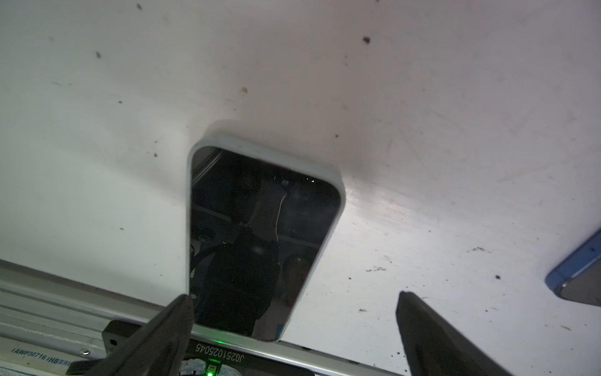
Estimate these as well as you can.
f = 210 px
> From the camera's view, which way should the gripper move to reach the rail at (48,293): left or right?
left
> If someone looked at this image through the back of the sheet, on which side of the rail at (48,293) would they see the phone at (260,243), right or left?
left
